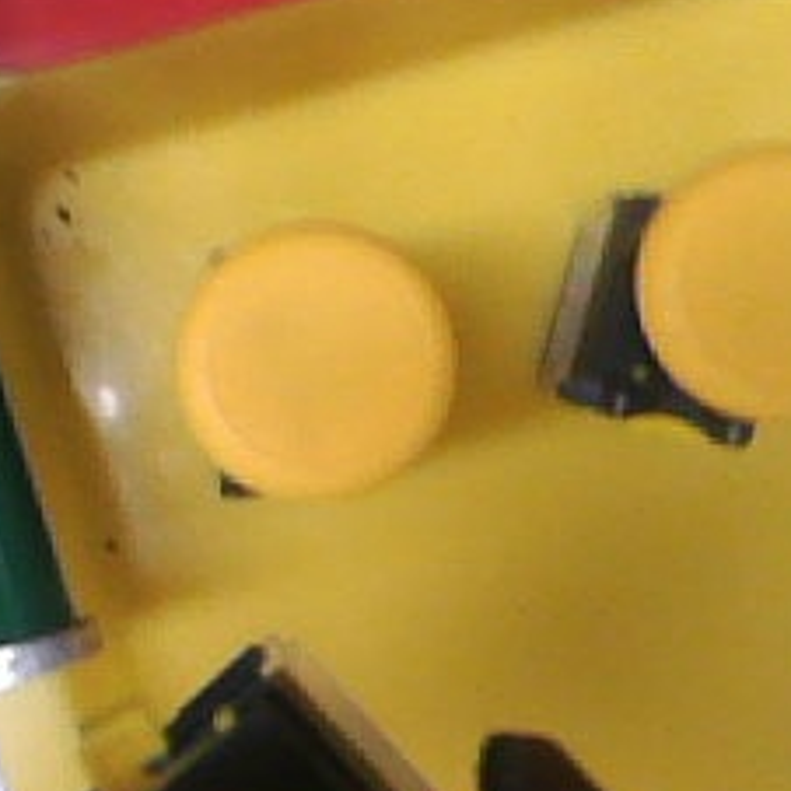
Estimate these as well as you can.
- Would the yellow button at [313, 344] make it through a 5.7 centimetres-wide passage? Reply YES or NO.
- YES
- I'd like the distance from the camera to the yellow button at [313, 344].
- 23 centimetres
